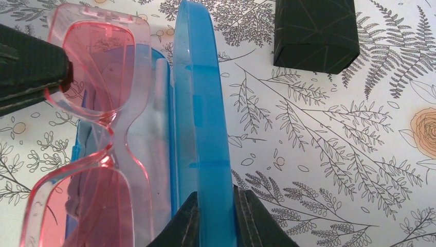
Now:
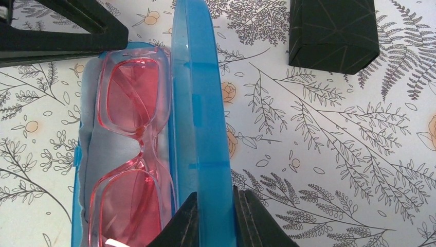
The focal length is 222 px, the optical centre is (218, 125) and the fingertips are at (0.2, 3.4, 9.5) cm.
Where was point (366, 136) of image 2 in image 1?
[349, 134]
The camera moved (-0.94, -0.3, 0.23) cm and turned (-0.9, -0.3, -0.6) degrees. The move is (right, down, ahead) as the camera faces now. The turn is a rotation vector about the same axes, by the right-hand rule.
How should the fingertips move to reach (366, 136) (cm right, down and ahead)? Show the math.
In image 1: (349, 134)
Lens distortion: small
Without the rotation = (349, 134) rotated by (0.9, 0.3, 0.6) degrees = (350, 132)
Shift in x = 350 - 366 = -16 px
Pixels from centre = 350 - 218 = 132 px
Depth = (focal length · move right - pixels from centre · move ahead) / shift = (222 · (-0.94) - 132 · 0.23) / (-16) = (-208.68 - 30.36) / (-16) = -239.04 / (-16) = 14.9 cm
Right of the camera = (x - centre x) · depth / focal length = (366 - 218) · 14.9 / 222 = 9.9 cm
Down from the camera = (y - centre y) · depth / focal length = (136 - 125) · 14.9 / 222 = 0.7 cm
Offset = (right, down, depth) - fingertips = (9.9, 0.7, 14.9) - (0.2, 3.4, 9.5) = (9.7, -2.7, 5.4) cm
Would the fingertips close on that exact spot? no
